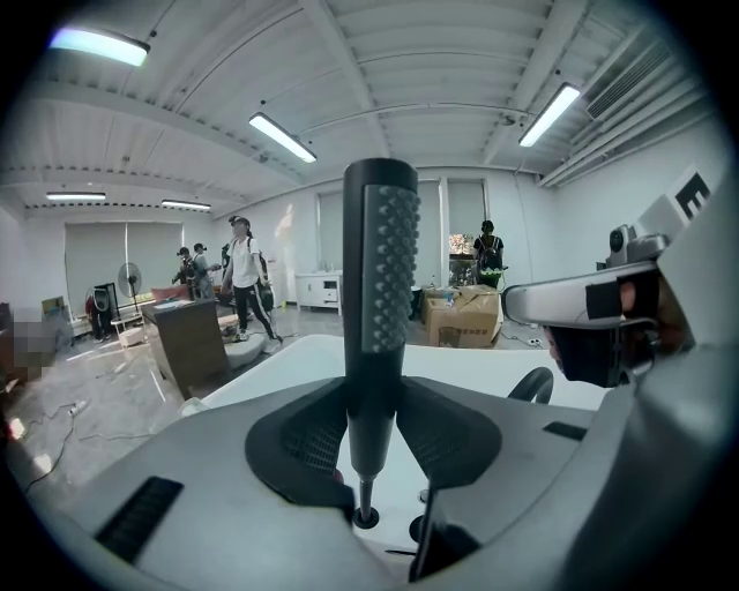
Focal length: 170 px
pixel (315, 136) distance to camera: 10.0ft
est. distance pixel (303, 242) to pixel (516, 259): 22.3ft
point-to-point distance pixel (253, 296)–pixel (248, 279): 0.9ft
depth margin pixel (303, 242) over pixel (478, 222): 4.5ft
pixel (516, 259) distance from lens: 13.5ft
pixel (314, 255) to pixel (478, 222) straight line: 17.4ft
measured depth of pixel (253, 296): 8.3ft
